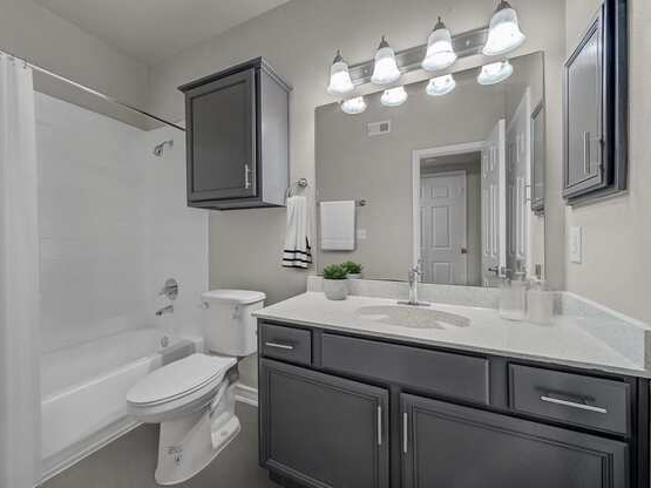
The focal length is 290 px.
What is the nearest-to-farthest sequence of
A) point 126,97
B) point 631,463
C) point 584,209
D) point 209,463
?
point 631,463 < point 584,209 < point 209,463 < point 126,97

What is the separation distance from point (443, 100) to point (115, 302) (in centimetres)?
273

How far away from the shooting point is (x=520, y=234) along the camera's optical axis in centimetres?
138

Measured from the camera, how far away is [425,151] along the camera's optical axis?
1.54 m

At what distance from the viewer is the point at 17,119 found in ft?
3.81

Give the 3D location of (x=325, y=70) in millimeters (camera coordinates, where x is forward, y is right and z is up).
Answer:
(1773, -8, 1061)

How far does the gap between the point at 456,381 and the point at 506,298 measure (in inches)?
20.0

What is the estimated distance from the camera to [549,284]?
51.8 inches

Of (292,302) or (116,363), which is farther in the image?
(116,363)

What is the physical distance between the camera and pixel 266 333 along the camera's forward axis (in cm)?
128

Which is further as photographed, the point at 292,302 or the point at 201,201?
the point at 201,201

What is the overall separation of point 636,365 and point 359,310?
0.90 m

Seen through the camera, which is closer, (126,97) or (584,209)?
(584,209)

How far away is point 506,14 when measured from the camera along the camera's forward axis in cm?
128

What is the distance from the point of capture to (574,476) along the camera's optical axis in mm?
825

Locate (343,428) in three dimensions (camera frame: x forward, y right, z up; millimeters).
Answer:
(1129, 64, -720)

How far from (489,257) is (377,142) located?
84 centimetres

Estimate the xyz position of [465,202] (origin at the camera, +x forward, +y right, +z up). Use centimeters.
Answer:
(147, 69, 21)

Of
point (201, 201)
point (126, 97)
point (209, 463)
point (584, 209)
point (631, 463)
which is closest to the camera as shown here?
point (631, 463)

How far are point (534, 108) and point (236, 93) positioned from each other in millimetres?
1528

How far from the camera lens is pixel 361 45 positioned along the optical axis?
1674 millimetres

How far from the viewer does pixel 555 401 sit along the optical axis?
0.84 m

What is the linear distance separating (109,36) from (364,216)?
2393mm
